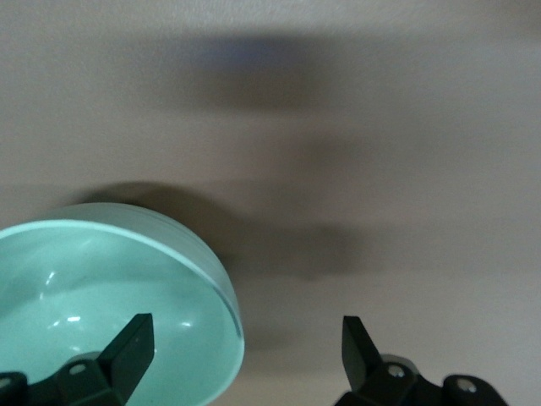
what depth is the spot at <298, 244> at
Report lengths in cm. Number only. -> 19.4
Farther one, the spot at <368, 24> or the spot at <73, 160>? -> spot at <73, 160>
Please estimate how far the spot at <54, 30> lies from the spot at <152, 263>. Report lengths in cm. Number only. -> 12.4
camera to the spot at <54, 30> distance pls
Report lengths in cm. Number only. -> 14.2
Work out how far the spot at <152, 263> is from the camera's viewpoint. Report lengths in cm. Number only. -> 19.2
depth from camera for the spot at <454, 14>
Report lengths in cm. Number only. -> 14.1
